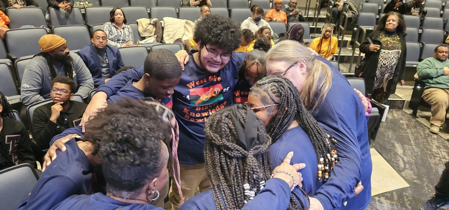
<question>I'm trying to figure out how much farther back the pink hair extension seen at (176, 160) is than the eyeglasses with clear frames seen at (258, 107). Any idea?
(A) 22.1 cm (B) 95.4 cm (C) 46.0 cm</question>
<answer>A</answer>
<question>Compared with the spot at (316, 152), is the navy t-shirt with panther graphic seen at (193, 100) farther from the camera?
(A) Yes (B) No</question>
<answer>A</answer>
<question>is the spot at (118, 165) more distant from the lens than the spot at (292, 152)
(A) No (B) Yes</question>
<answer>A</answer>
<question>Report the depth value at the spot at (329, 103).
(A) 81.4 cm (B) 128.4 cm (C) 202.5 cm</question>
<answer>B</answer>
<question>how far the navy t-shirt with panther graphic seen at (193, 100) from the spot at (118, 165)
(A) 80.9 cm (B) 41.3 cm</question>
<answer>A</answer>
<question>Please compute the straight-line distance between the eyeglasses with clear frames seen at (258, 107) and the pink hair extension seen at (176, 160).
(A) 47.6 cm (B) 30.6 cm</question>
<answer>A</answer>
